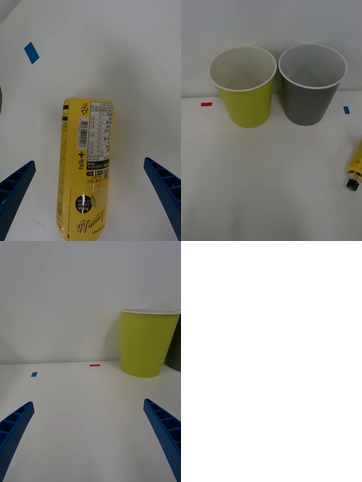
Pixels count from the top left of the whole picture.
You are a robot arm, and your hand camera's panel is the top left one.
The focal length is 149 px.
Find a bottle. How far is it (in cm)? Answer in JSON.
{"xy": [85, 173], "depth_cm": 15.8}
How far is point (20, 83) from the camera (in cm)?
27.1
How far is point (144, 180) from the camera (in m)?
0.194
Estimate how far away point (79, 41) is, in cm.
23.3
